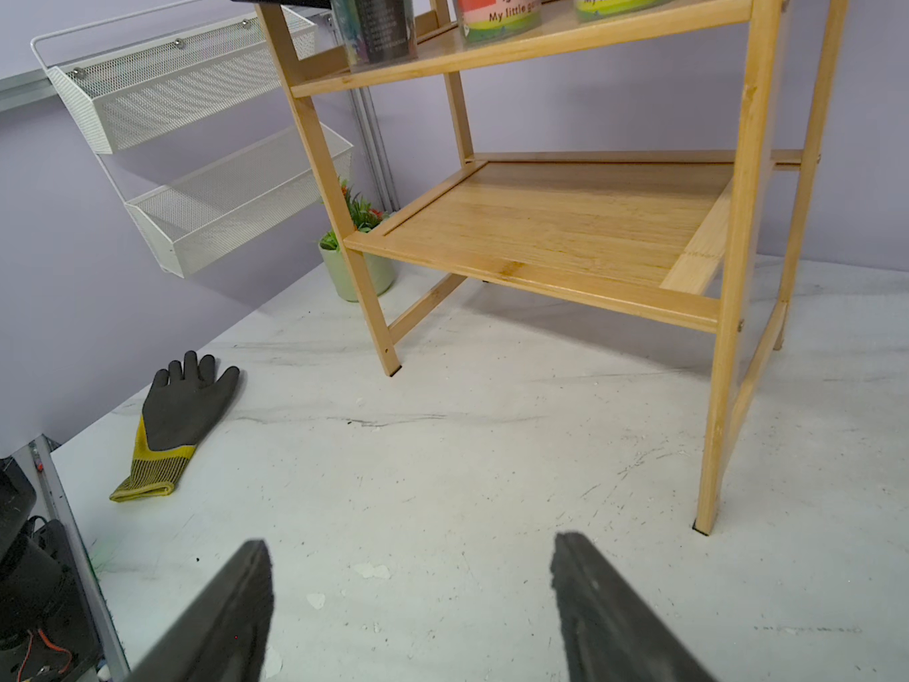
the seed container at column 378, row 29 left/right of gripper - left
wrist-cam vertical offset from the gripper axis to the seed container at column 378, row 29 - up by 107 mm
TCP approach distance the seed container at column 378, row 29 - 302 mm
